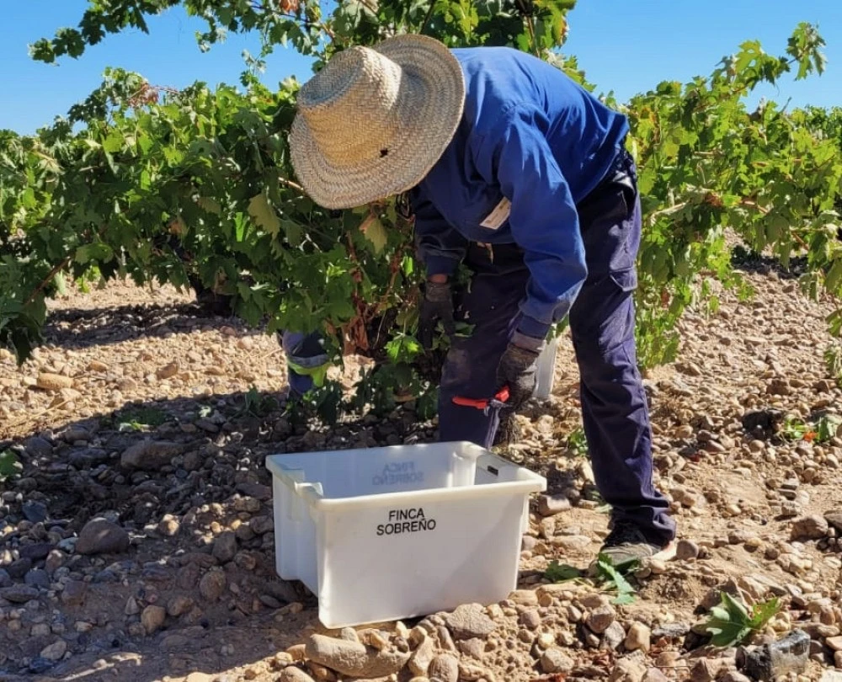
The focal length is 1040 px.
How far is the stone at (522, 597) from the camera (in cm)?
262.3
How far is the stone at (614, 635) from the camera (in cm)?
243.4
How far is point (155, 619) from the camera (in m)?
2.61
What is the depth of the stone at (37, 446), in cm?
392.5
